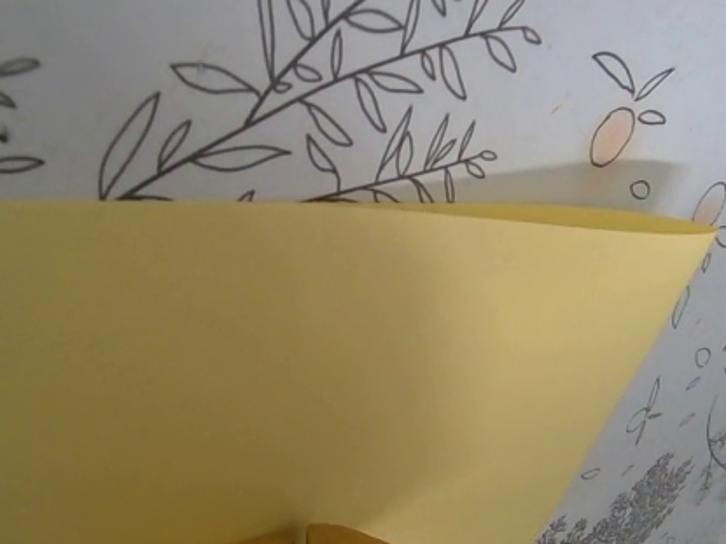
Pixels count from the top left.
Could you work out the distance between the surface at (x=62, y=492) and the surface at (x=613, y=97) (cm)? Tell me briefly.
Answer:
That's roughly 7.8 centimeters.
Is the separation between the surface at (x=4, y=247) and the camera under 2.1 centimeters?
Answer:
No.
Tell me the distance between the camera and the surface at (x=543, y=119). Answer in cm. Tell me briefly.
Answer:
8.3 centimeters.
Estimate how far from the lens the surface at (x=613, y=97) is. Answer in cm. Tell me briefly.
Answer:
Roughly 8.9 centimeters from the viewpoint.
How far off is the surface at (x=369, y=396) from whoever took this picture (cm)? Tell me briefly.
Answer:
It's 8.3 centimeters away.
the depth at the surface at (x=383, y=25) (cm)? Tell me briefly.
Answer:
I'd say 6.2 centimeters.
If I drew a straight line from the surface at (x=543, y=119) to the surface at (x=4, y=247), how long would it be (cm)? Tell me briefly.
Answer:
That's roughly 6.0 centimeters.
The surface at (x=62, y=492) — depth (cm)? Tell me briefly.
Answer:
It's 6.2 centimeters away.
